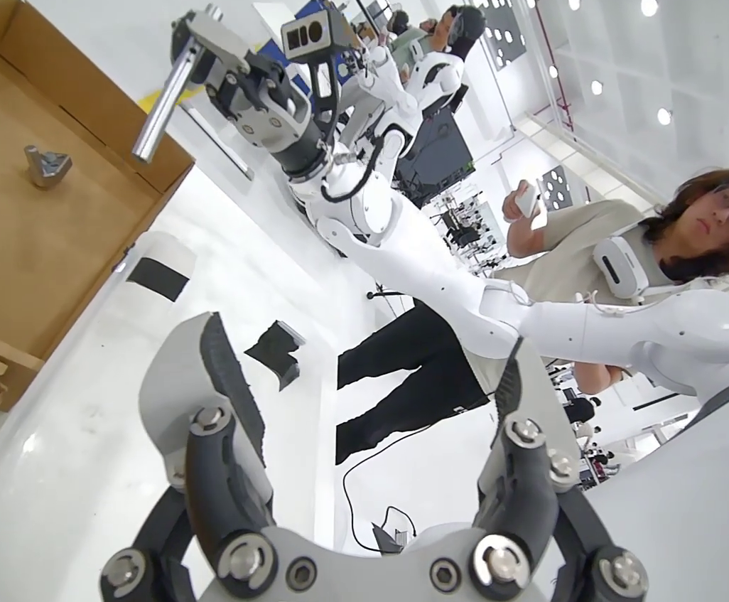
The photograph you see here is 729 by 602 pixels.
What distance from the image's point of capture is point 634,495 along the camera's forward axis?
334 millimetres

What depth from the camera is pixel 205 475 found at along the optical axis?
69 millimetres

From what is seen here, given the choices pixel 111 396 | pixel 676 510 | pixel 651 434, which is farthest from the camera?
pixel 651 434

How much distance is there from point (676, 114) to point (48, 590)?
5.813 m

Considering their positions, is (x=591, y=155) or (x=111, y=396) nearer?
(x=111, y=396)

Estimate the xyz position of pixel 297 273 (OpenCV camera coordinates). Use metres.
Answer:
(-0.123, -0.049, 0.636)

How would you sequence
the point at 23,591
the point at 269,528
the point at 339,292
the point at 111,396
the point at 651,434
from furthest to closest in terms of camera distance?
the point at 651,434
the point at 339,292
the point at 111,396
the point at 23,591
the point at 269,528

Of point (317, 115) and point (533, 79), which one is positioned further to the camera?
point (533, 79)

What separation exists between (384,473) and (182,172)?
5.848 ft

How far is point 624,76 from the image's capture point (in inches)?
168.29

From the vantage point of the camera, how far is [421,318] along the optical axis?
1.086 metres

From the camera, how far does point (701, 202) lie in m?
0.711

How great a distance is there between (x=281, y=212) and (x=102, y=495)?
2.202 metres

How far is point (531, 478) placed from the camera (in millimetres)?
72

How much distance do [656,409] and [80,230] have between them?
577.2cm

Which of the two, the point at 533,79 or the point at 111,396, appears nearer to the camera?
the point at 111,396

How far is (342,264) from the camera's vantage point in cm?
271.6

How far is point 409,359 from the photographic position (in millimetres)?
1126

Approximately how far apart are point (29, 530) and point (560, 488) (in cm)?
28.6

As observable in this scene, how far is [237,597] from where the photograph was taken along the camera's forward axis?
50 millimetres

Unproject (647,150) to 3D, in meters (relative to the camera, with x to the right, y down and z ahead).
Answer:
(3.832, -2.059, 4.522)

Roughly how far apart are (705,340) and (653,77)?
5.309 m

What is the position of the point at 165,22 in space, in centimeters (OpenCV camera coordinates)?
(-122.2, -171.0, 214.5)
